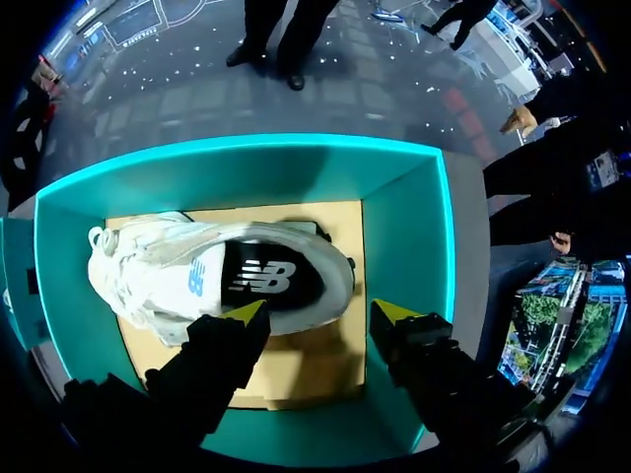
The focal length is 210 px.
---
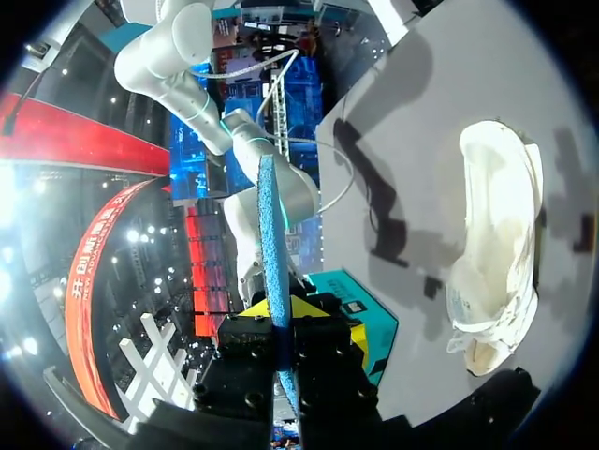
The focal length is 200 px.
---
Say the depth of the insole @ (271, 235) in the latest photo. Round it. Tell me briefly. About 8cm from the camera.
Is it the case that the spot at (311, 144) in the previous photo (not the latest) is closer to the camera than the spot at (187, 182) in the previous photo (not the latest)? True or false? true
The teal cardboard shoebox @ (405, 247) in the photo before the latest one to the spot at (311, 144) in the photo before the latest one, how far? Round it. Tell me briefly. About 11cm.
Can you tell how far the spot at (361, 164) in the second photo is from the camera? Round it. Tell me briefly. Around 52cm.
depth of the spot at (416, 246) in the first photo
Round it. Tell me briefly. It's roughly 14cm from the lens.
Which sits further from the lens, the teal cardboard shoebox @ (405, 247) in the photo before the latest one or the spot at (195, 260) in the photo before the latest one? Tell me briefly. The teal cardboard shoebox @ (405, 247) in the photo before the latest one.
